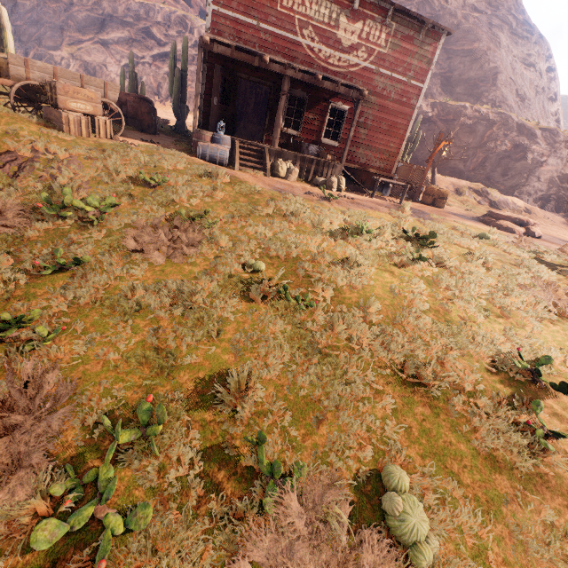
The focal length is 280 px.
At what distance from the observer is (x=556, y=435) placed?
3682 millimetres

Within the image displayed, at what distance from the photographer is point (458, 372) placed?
4332 mm

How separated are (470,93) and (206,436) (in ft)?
146

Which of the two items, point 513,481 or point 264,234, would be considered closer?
point 513,481

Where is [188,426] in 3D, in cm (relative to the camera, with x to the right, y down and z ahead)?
(-102, 152, 304)

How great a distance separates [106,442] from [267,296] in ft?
9.45

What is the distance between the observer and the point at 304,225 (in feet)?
23.3

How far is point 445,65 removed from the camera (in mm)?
34812

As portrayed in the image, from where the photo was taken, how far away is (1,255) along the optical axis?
4168 millimetres

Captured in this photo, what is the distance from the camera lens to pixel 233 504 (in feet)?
8.48

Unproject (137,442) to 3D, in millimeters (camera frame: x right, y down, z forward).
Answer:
(-1461, 1575, 2824)

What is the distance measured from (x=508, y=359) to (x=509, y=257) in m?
4.92

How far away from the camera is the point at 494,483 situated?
319 cm

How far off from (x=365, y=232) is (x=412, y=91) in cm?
1099

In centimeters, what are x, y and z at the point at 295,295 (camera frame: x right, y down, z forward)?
(21, 19, 490)

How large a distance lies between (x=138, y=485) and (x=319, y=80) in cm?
1235

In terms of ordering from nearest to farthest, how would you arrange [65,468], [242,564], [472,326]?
[242,564], [65,468], [472,326]

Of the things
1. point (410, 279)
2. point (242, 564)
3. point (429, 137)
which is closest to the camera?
point (242, 564)

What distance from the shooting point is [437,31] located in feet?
41.0

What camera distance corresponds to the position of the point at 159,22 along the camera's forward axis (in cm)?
3412

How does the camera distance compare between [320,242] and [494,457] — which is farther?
[320,242]

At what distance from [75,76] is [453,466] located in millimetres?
12448

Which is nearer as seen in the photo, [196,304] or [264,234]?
[196,304]
